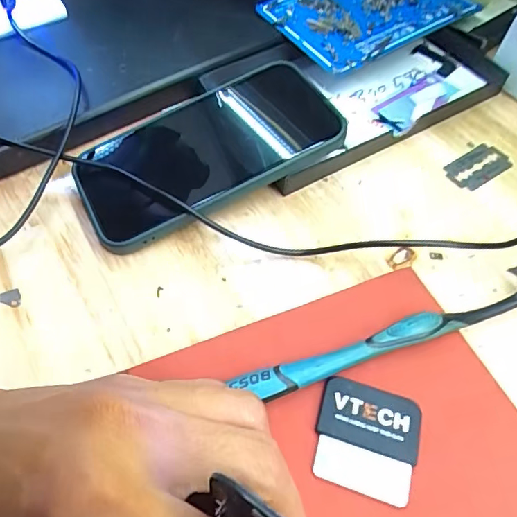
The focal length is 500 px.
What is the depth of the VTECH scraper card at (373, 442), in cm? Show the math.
Opposite edges: (378, 389), (356, 492)
Actual span ≈ 4.3 cm
Apparent span = √((378 − 356)² + (492 − 389)²) = 105 px
Depth = focal length × actual span / apparent span = 500 × 4.3 / 105 = 20.5 cm
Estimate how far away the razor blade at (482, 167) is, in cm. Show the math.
Opposite edges: (452, 183), (501, 151)
Actual span ≈ 3.4 cm
Apparent span = √((501 − 452)² + (183 − 151)²) = 59 px
Depth = focal length × actual span / apparent span = 500 × 3.4 / 59 = 28.8 cm
